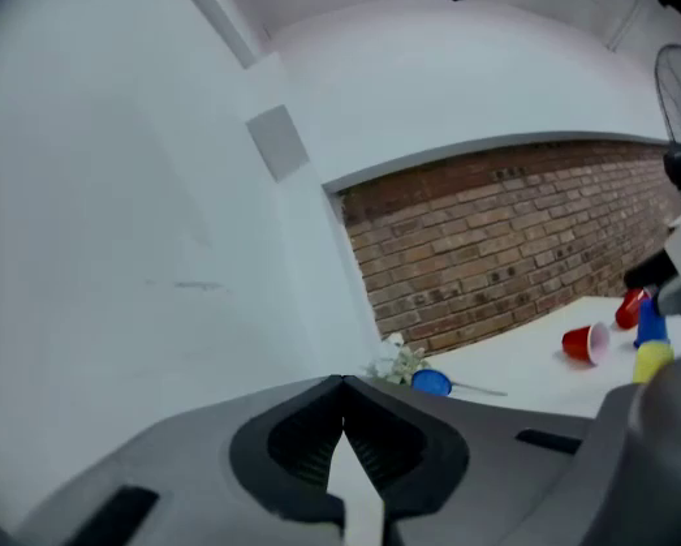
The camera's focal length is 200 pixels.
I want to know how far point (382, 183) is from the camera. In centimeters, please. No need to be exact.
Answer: approx. 79cm
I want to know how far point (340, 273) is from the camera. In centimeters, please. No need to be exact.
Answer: approx. 59cm
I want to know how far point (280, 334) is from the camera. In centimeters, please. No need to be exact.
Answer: approx. 41cm
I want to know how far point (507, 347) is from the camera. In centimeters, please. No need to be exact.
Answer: approx. 38cm
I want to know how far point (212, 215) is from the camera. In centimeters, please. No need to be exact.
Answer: approx. 33cm
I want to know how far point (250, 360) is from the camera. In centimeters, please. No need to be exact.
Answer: approx. 30cm
